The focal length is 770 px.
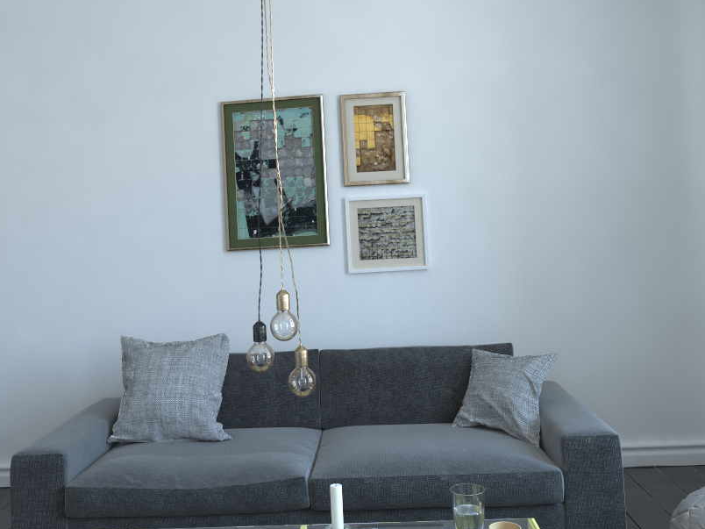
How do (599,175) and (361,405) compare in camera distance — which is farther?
(599,175)

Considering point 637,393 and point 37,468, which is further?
point 637,393

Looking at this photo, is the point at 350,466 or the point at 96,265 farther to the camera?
the point at 96,265

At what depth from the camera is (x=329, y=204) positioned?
164 inches

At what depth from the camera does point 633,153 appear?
4104 millimetres

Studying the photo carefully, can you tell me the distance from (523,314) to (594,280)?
1.36 ft

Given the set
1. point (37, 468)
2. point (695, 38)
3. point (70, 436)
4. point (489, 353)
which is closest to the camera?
point (37, 468)

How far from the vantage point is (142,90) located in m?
4.15

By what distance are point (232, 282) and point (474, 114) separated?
1590 millimetres

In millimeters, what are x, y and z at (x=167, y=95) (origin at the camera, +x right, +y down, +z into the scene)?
(-1014, -928, 4149)

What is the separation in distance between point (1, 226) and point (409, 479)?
266cm

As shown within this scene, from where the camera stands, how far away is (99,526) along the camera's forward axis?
308 centimetres

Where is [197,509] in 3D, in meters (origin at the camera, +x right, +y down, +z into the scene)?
(-0.59, 0.93, 3.04)

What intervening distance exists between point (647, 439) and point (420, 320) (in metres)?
1.32

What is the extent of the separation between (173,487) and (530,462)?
138cm

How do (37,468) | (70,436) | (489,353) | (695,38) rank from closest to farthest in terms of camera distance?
(37,468) < (70,436) < (489,353) < (695,38)

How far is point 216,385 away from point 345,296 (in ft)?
2.93

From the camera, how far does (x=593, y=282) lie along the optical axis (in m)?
4.14

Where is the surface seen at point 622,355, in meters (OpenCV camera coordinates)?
(1.41, 0.47, 4.16)

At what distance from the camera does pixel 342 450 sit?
3.30 metres

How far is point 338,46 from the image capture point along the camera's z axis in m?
4.11

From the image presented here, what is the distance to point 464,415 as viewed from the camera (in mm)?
3595

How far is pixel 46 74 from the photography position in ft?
13.7
